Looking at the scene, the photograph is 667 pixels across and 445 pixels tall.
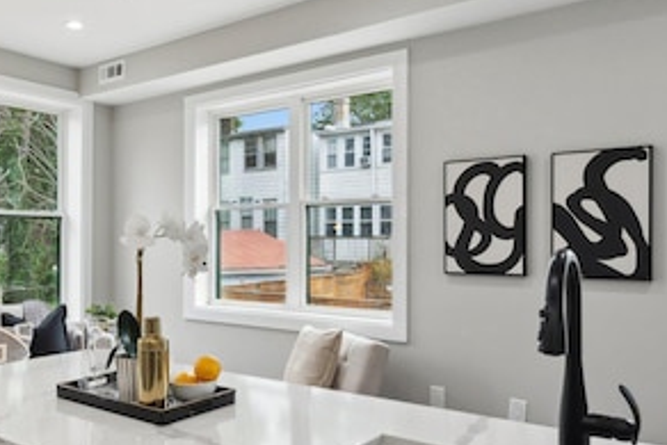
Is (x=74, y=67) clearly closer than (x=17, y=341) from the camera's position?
No

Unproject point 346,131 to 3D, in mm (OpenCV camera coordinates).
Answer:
(47, -578, 4298)

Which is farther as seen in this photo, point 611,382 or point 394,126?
point 394,126

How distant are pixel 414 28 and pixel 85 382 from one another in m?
2.67

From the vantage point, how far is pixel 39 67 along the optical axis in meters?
4.69

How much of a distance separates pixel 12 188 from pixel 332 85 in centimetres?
249

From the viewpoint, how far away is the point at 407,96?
12.7 ft

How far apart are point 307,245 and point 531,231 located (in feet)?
4.87

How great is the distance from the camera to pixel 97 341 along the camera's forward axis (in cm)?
200

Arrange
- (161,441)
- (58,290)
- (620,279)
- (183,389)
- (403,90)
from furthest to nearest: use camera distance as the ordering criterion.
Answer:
1. (58,290)
2. (403,90)
3. (620,279)
4. (183,389)
5. (161,441)

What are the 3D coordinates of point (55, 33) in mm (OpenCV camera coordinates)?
(-1839, -1251, 4140)

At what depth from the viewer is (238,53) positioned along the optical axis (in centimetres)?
411

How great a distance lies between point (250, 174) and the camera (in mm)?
4682

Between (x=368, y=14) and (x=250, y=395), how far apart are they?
2.44 meters

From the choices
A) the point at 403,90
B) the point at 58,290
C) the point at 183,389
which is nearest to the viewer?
the point at 183,389

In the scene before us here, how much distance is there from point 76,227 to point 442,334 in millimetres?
2950

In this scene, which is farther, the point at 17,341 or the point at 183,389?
the point at 17,341

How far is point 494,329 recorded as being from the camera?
356 centimetres

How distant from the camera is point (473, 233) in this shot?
11.9 ft

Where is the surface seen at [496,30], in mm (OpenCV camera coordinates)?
(801, -979, 3618)

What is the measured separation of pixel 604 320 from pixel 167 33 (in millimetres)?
3054

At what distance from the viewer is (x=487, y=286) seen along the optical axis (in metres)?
3.59

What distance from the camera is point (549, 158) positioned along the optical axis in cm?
345
